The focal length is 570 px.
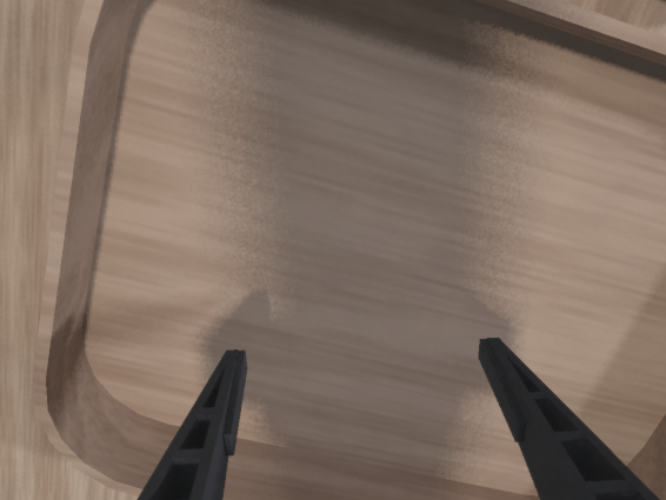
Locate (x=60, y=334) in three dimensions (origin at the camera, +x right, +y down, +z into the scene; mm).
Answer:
(-92, 29, 192)

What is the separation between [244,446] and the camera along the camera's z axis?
245 millimetres

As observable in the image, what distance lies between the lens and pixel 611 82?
195 millimetres

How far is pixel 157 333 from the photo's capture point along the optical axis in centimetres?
22.5

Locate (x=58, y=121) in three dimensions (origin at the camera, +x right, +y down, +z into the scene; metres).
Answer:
(-0.093, -0.043, 0.192)

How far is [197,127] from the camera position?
193 millimetres

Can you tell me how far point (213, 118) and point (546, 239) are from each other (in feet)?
0.425

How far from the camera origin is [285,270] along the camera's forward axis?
0.216 meters

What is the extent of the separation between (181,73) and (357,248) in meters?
0.086

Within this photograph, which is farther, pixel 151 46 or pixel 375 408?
pixel 375 408

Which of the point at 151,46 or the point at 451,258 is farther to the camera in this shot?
the point at 451,258

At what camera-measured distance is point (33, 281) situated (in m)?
0.216

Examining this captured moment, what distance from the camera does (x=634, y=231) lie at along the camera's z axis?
21.8cm

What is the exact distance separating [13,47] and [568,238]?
20.4cm

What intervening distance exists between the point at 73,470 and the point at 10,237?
11.3 centimetres

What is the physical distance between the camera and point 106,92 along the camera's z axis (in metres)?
0.173

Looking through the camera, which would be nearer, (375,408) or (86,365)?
(86,365)
